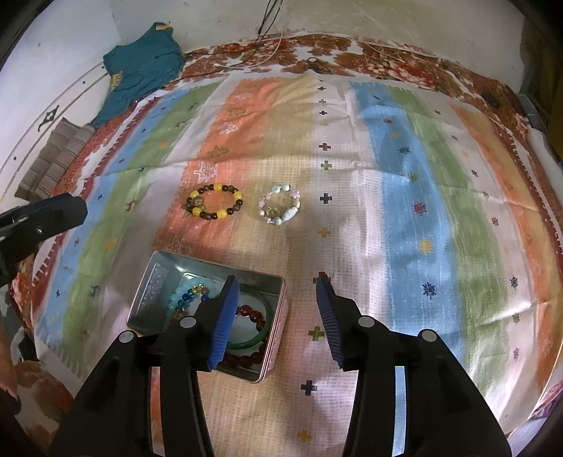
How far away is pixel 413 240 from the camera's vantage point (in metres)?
0.24

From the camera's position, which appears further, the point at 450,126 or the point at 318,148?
the point at 450,126

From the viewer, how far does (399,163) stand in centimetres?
30.2

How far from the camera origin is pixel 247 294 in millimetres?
226

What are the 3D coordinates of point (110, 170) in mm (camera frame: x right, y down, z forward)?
(-410, -144, 387)

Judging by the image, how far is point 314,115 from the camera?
0.39 metres

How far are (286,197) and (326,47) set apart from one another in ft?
2.35

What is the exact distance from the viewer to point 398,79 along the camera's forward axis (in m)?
0.50

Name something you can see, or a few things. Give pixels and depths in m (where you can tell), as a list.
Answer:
- green bangle (267, 327)
- metal tin (154, 281): 0.197 m
- multicoloured bead bracelet (191, 293)
- dark red bead bracelet (252, 314)
- pale stone bracelet (279, 208)
- yellow-and-brown bead bracelet (214, 201)

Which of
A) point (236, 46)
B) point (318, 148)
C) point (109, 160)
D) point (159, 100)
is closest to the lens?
point (318, 148)

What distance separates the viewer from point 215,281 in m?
0.24

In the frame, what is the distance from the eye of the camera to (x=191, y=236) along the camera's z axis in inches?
11.02

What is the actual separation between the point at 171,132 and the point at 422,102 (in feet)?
2.16

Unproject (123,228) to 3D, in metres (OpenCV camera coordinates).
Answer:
(-0.262, -0.002, 0.291)

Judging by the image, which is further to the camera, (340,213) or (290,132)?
(290,132)

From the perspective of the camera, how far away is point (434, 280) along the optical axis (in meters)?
0.22

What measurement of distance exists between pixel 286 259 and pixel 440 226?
224 millimetres

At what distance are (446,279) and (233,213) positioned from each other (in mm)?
304
